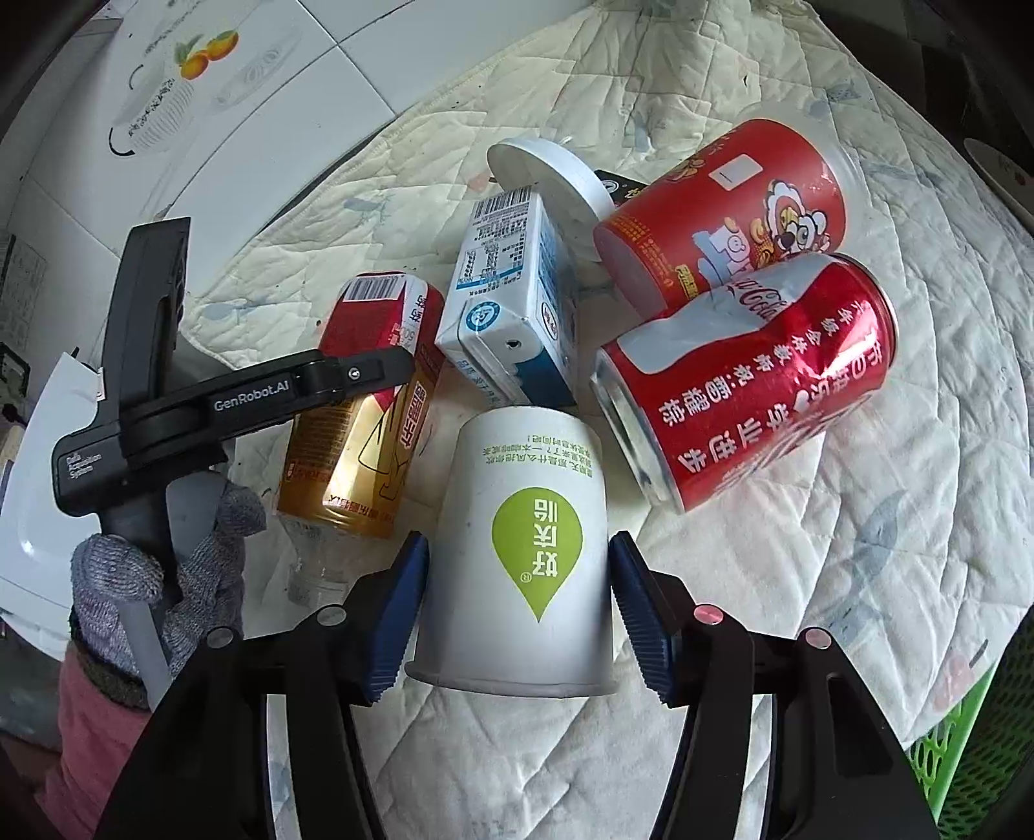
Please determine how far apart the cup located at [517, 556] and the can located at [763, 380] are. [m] About 0.083 metres.
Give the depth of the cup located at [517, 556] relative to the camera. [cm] About 9.7 centimetres.
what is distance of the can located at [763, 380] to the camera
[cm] About 9.5 centimetres.
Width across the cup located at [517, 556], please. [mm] About 49 millimetres.
